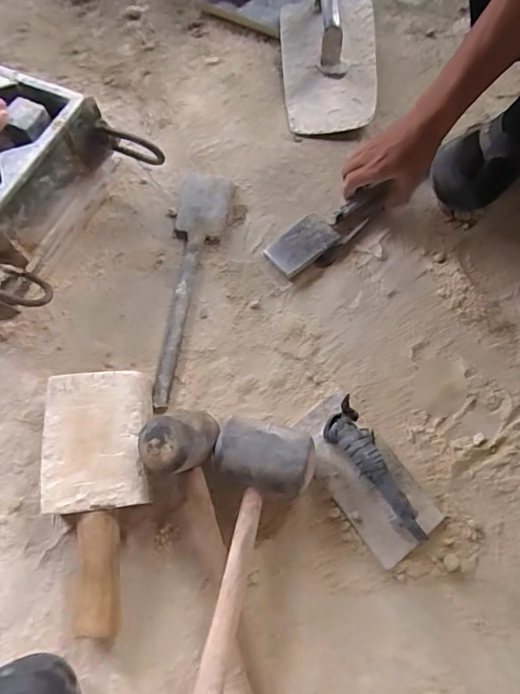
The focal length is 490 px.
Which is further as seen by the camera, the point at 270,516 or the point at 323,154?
the point at 323,154

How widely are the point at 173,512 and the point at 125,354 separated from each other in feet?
0.623

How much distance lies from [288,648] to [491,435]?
32.1cm

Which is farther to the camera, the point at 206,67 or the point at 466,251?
the point at 206,67

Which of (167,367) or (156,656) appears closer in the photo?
(156,656)

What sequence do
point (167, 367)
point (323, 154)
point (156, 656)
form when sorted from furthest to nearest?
1. point (323, 154)
2. point (167, 367)
3. point (156, 656)

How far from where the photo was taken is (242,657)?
494mm

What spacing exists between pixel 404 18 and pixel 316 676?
0.960m

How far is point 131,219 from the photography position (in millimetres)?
656

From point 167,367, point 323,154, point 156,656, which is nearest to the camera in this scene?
point 156,656

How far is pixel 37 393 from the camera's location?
1.914ft

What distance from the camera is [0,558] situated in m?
0.529

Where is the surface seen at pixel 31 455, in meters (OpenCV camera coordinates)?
(-0.256, 0.121, 0.566)

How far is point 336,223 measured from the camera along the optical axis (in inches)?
25.89

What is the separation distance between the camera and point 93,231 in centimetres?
65.2

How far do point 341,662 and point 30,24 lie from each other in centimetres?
98.5

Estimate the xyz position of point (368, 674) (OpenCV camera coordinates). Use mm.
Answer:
(110, 327, 506)

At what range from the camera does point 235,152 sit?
70.0 cm

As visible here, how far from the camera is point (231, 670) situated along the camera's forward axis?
1.638 ft

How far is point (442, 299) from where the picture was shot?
2.061ft

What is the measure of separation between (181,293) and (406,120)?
0.351 metres

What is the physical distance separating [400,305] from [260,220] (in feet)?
0.731

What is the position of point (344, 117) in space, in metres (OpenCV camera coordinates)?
(0.128, -0.348, 0.716)
